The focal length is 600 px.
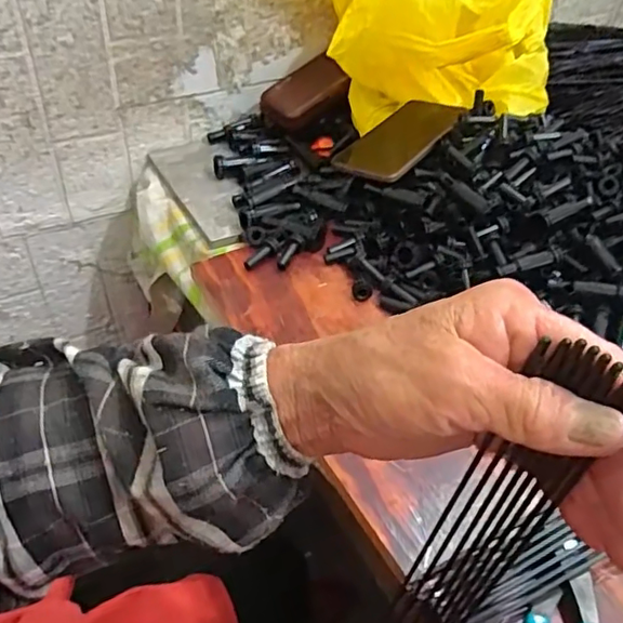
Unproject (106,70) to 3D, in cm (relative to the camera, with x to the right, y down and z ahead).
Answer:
(-21.7, -25.4, 66.0)

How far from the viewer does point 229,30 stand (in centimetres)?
69.6

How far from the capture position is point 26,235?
73.1cm

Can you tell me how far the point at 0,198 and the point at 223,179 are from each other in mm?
247

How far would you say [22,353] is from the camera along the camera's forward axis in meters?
0.31

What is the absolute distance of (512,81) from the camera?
0.67 meters

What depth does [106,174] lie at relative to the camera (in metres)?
0.73

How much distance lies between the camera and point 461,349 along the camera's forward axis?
0.21 metres

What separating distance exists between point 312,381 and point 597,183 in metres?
0.47

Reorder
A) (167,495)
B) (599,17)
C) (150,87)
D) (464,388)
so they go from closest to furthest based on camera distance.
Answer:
(464,388) → (167,495) → (150,87) → (599,17)

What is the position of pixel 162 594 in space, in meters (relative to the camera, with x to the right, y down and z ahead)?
(-0.131, 0.250, 0.525)

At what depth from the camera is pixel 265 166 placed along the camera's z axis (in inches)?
27.27

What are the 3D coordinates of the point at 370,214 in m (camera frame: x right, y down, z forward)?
(0.060, -0.096, 0.615)

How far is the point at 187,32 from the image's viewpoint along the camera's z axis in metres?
0.68

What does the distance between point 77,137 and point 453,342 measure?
0.60m

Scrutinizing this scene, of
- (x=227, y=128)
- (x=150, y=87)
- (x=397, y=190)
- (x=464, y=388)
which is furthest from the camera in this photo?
(x=227, y=128)

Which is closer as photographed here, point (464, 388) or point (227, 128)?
point (464, 388)

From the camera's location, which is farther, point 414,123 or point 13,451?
point 414,123

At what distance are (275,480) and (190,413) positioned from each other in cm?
4.9

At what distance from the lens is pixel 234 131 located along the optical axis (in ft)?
2.47

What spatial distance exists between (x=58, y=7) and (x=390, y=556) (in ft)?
1.91

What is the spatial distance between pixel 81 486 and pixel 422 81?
23.93 inches

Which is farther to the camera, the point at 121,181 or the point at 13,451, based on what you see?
the point at 121,181
